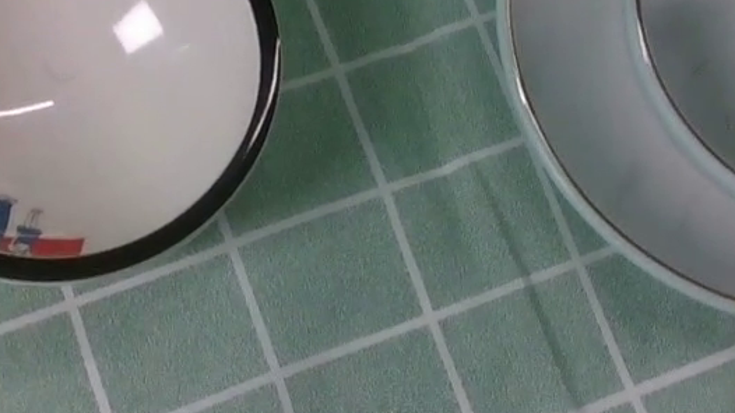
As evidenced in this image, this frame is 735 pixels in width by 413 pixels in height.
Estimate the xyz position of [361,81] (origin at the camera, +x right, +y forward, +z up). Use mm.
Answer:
(-2, 382, 38)

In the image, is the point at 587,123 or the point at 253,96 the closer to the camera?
the point at 253,96

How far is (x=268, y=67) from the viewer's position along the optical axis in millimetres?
324

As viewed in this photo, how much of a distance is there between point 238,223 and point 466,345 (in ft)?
0.246

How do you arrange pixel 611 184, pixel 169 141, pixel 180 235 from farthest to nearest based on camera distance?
1. pixel 611 184
2. pixel 169 141
3. pixel 180 235

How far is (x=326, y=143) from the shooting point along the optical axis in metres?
0.377

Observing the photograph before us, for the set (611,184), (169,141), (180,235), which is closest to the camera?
(180,235)

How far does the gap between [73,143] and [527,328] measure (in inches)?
5.52

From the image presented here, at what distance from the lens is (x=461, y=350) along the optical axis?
36.9 cm

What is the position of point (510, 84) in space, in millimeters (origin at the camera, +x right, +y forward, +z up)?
(42, 368, 36)

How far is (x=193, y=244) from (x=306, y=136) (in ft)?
0.153

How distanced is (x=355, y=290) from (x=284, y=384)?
34 mm

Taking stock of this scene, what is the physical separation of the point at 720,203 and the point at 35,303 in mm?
199

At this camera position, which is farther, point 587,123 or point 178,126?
point 587,123

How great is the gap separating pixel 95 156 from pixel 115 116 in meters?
0.013

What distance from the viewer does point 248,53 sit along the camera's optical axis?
329mm

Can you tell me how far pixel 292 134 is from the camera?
376 millimetres

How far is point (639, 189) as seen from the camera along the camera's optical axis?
371mm

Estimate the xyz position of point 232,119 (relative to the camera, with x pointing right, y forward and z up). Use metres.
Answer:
(-0.035, 0.328, 0.023)

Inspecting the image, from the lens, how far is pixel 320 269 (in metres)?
0.368

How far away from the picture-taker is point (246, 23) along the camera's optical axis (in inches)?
13.00

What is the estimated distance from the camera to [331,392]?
362mm

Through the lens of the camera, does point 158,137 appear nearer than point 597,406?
Yes
